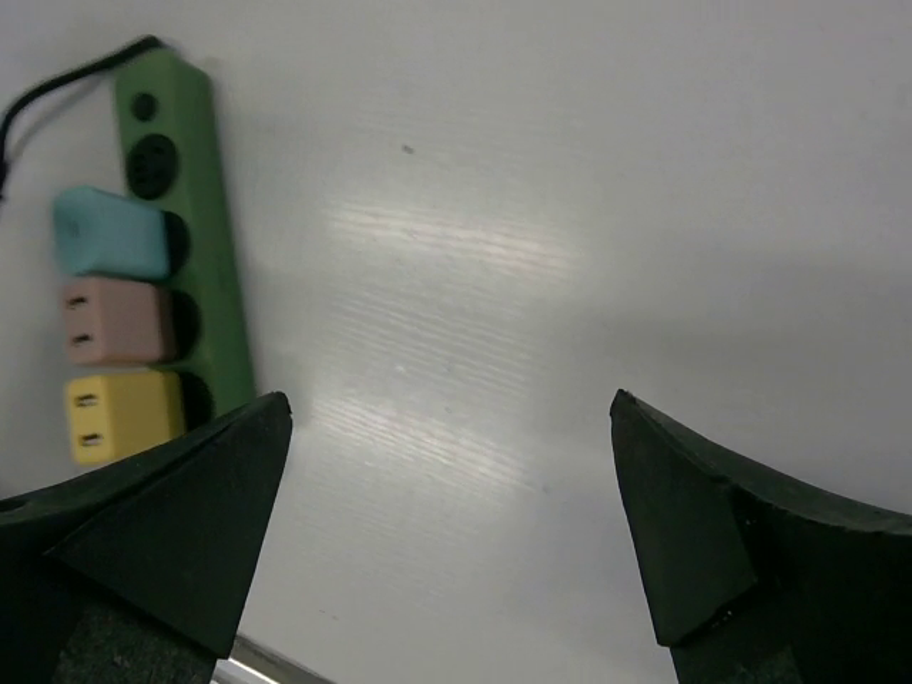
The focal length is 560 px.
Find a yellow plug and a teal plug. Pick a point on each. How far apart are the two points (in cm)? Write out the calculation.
Yellow plug: at (124, 413), depth ≈ 25.4 cm
Teal plug: at (109, 234), depth ≈ 26.7 cm
Difference in the image plane ≈ 8.6 cm
Depth difference = 26.7 - 25.4 = 1.3 cm
Distance = sqrt(difference in the image plane^2 + depth difference^2) = sqrt(8.6^2 + 1.3^2) = 8.7 cm
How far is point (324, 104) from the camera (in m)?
0.31
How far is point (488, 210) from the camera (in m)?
0.28
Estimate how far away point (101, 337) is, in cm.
25.5
